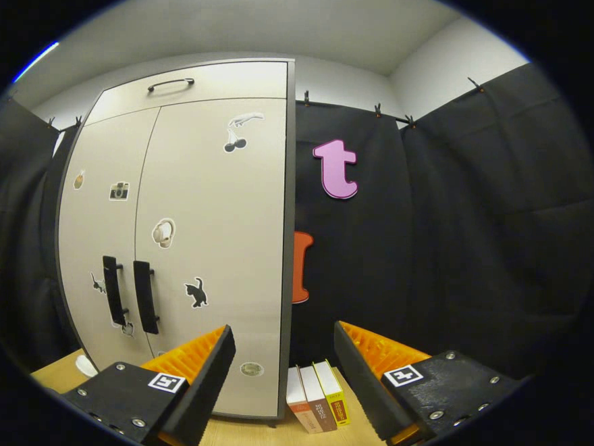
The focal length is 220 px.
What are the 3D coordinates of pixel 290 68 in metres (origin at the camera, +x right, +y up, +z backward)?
(-0.004, 0.407, -0.377)

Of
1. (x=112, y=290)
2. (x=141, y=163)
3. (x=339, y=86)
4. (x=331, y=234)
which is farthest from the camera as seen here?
(x=339, y=86)

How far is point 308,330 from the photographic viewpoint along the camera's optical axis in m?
0.726

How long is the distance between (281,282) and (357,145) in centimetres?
82.2

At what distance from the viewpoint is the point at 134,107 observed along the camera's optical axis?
1.012 feet

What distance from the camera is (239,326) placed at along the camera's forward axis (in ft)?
0.984

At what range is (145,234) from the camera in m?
0.285

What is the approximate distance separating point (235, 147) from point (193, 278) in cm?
25.0

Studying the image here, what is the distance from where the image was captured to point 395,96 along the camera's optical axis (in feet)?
5.594

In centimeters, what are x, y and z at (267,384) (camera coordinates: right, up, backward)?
(-4.6, -34.5, -29.4)

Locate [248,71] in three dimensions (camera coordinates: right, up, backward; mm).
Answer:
(-101, 394, -365)

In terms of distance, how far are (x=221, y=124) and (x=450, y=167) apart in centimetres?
91.0

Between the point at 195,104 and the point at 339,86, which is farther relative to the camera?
the point at 339,86

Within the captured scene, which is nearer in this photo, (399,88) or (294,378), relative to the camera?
(294,378)

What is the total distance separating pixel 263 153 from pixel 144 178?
0.701 ft

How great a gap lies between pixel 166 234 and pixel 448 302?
0.922 meters

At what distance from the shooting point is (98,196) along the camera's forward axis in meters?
0.274

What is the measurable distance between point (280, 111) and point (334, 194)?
50.5 centimetres

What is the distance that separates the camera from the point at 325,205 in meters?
0.806

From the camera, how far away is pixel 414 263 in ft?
2.757

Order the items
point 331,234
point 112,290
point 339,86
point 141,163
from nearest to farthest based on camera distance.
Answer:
point 112,290
point 141,163
point 331,234
point 339,86

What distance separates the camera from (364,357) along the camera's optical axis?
0.091 metres

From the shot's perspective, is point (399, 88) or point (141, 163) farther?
point (399, 88)
